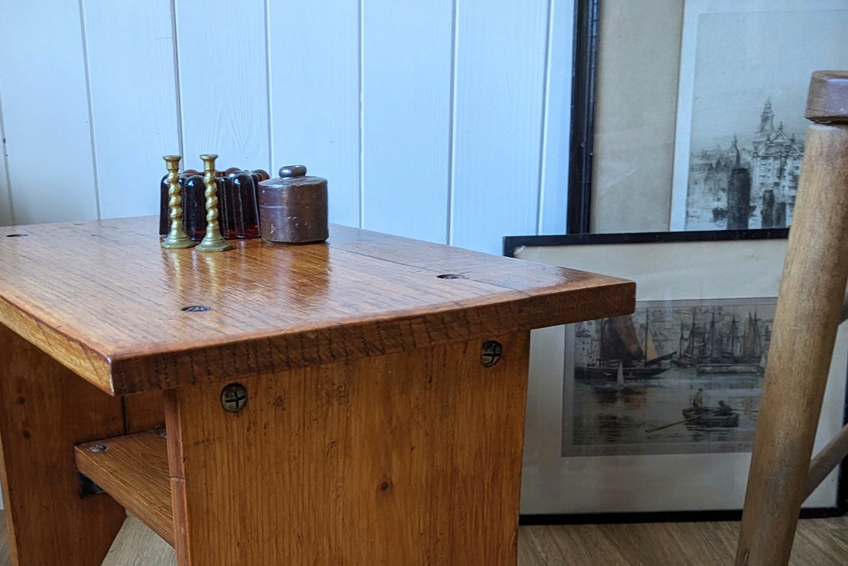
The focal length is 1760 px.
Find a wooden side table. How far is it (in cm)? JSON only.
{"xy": [280, 480], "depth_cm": 103.2}
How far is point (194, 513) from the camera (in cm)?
101.1
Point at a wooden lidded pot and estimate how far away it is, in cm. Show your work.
Location: (295, 208)
Endpoints: (291, 167), (295, 242)
Apparent size = √((295 − 291)² + (242 − 167)²) = 75 px
Actual size ≈ 5.5 cm
Depth = focal length × actual size ÷ apparent size = 1760 × 5.5 ÷ 75 = 129.1 cm
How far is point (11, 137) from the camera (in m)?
1.59
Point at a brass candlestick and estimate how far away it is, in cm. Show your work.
Location: (212, 210)
Endpoints: (208, 154), (214, 250)
Apparent size = √((214 − 208)² + (250 − 154)²) = 96 px
Actual size ≈ 6.9 cm
Depth = focal length × actual size ÷ apparent size = 1760 × 6.9 ÷ 96 = 126.5 cm
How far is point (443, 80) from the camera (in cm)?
154.6
